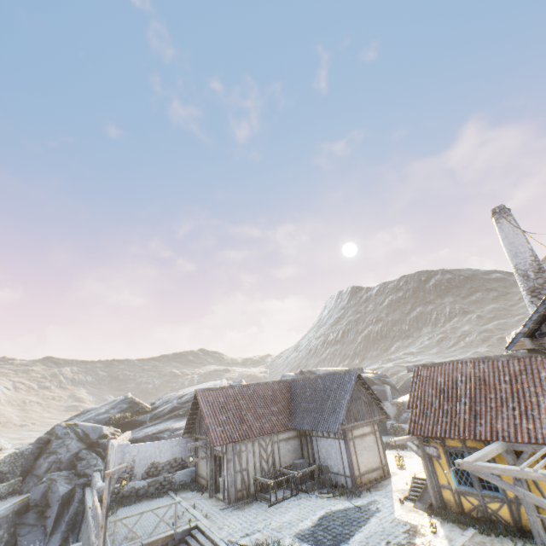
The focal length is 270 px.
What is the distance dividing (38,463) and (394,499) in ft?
92.8

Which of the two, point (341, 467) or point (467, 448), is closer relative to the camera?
point (467, 448)

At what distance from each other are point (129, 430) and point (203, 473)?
17.7 metres

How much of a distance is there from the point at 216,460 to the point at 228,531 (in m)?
5.11

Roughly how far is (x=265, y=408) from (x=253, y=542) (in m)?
8.17

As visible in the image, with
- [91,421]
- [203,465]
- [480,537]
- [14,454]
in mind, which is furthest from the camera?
[91,421]

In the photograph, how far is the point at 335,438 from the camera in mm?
15977

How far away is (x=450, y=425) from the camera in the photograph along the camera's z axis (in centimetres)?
1149

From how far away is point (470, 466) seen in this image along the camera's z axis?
8.16m

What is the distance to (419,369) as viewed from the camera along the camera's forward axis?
1466 cm

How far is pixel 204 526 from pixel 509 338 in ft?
70.0

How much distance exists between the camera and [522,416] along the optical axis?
32.6 ft

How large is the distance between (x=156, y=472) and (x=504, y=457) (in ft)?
64.9

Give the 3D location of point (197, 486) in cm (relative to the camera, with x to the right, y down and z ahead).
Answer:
(-490, 1387, 1772)

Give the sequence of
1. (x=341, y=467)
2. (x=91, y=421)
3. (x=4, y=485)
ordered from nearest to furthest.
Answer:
(x=341, y=467) → (x=4, y=485) → (x=91, y=421)

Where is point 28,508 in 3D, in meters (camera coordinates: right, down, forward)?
(-18.13, 17.50, 20.25)

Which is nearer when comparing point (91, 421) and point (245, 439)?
point (245, 439)

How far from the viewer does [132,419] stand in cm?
3120

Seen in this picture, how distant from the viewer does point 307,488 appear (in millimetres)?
15203

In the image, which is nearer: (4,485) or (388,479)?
(388,479)

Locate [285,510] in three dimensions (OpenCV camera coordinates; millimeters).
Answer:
(606, 11634, 13367)

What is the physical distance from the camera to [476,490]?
1052 cm

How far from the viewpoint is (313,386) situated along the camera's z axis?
19469 mm
